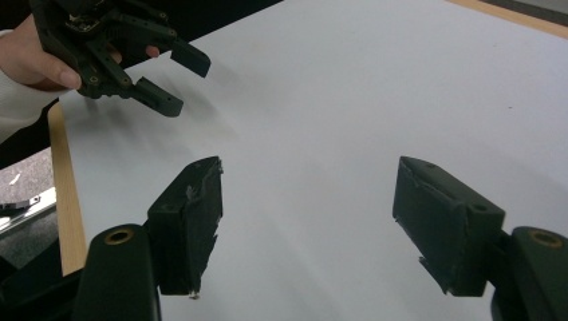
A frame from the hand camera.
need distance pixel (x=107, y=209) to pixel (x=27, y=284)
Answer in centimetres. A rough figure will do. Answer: Somewhere around 18 centimetres.
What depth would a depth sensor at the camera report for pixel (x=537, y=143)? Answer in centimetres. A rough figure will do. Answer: Approximately 24 centimetres.
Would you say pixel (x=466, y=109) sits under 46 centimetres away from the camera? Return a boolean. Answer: true
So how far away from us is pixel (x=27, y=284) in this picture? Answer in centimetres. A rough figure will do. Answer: It's about 33 centimetres away.
